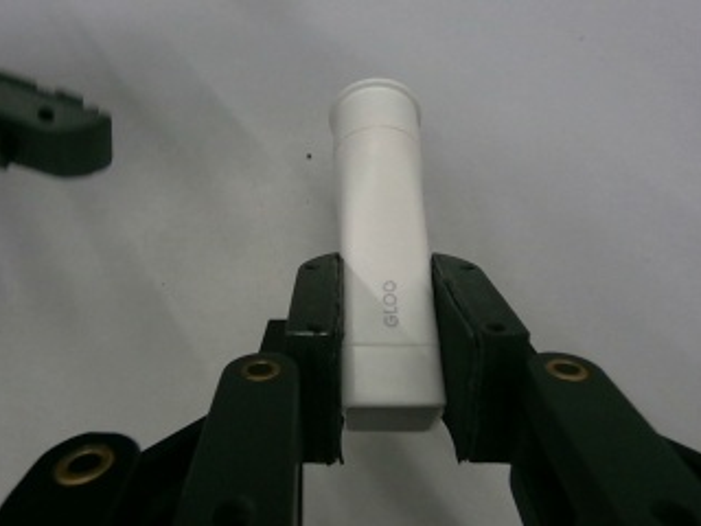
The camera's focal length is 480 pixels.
From where the picture was taken, the white tube at x=393, y=371 is about 2.9 inches away.
The real width of the white tube at x=393, y=371 is roughly 0.6 inches.
